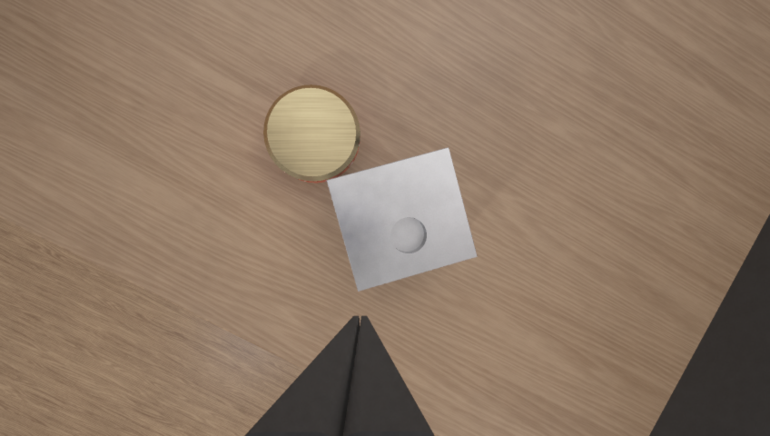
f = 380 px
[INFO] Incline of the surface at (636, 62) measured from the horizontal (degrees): 0
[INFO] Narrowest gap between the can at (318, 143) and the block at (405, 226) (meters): 0.004
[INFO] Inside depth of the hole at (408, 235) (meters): 0.012
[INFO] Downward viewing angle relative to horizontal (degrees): 85
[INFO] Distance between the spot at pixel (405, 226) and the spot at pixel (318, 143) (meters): 0.107
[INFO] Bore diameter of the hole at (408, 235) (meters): 0.029
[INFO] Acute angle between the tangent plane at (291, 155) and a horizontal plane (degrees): 0
